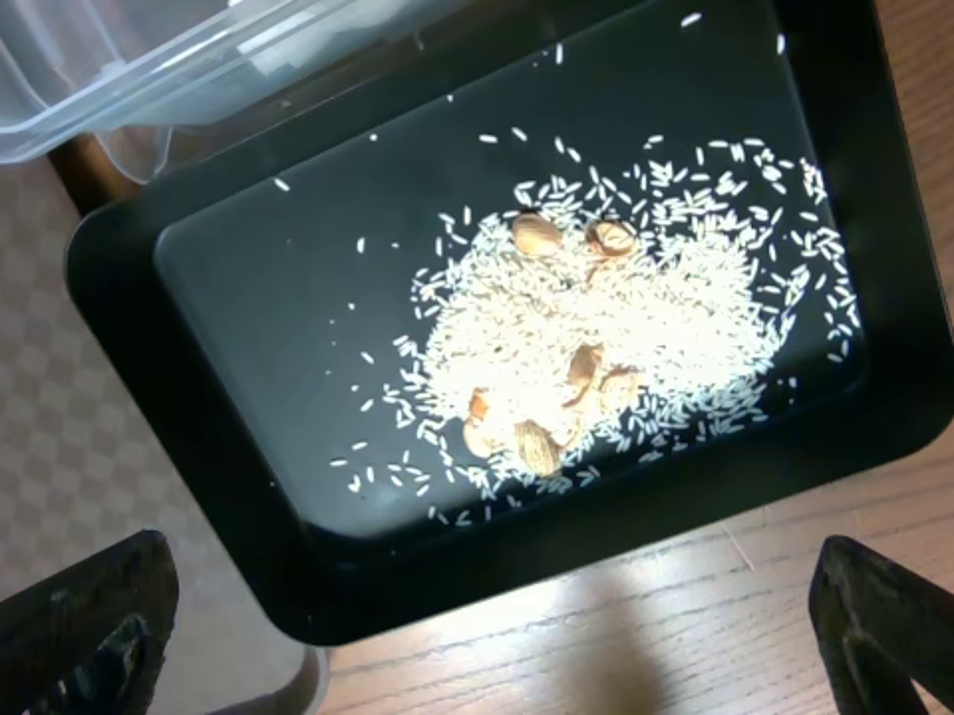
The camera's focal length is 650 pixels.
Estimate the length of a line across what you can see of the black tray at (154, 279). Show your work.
True span ≈ 26.8 cm
Edge pixels: (148, 419), (908, 160)
Span in the image = √((908 − 148)² + (419 − 160)²) = 803 px
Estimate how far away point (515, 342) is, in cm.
25.4
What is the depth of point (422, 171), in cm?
23.9
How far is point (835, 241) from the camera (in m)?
0.24
